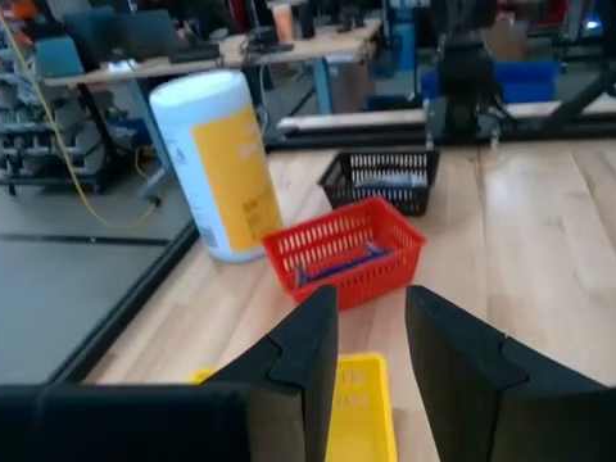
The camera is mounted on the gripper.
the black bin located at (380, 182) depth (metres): 0.56
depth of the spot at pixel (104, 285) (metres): 2.19
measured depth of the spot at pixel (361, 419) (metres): 0.33
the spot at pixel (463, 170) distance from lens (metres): 0.63
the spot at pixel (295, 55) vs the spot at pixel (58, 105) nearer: spot at pixel (295, 55)
